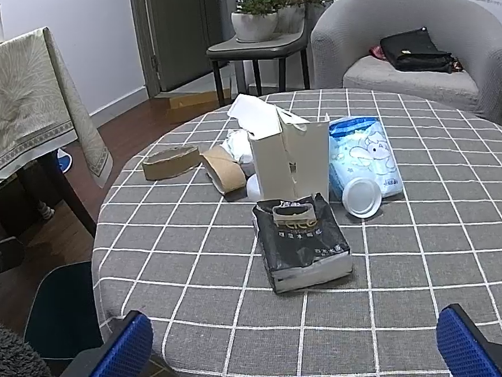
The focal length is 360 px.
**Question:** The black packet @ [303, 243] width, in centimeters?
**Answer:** ~5.3 centimeters

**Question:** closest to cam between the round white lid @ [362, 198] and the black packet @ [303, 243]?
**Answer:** the black packet

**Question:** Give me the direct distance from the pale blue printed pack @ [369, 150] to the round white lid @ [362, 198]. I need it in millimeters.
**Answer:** ~51 millimeters

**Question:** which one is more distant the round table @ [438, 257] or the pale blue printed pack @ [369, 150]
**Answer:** the pale blue printed pack

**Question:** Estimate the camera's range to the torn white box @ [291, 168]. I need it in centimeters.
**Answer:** ~25.7 centimeters

